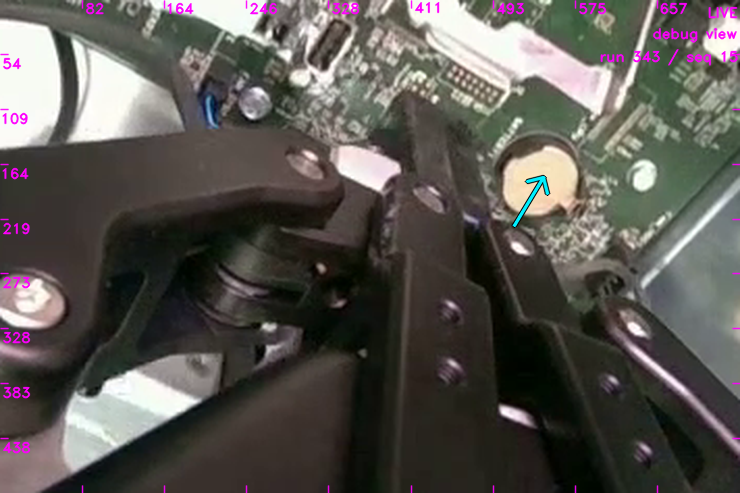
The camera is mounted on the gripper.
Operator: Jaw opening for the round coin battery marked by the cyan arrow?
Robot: approx. 0.021 m
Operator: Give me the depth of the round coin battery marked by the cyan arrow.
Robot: approx. 0.211 m
